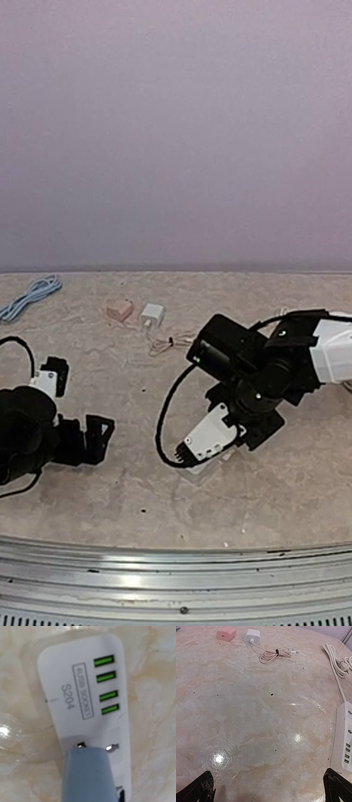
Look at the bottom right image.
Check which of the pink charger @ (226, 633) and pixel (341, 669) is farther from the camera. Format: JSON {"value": "pixel (341, 669)"}
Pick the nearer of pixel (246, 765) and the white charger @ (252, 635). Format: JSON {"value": "pixel (246, 765)"}
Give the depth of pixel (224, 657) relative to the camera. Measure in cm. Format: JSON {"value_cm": 27.0}
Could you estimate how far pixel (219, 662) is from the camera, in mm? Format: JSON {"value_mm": 259}
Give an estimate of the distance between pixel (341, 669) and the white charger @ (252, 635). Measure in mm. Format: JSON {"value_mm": 288}
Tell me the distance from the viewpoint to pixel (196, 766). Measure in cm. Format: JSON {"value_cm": 15.3}
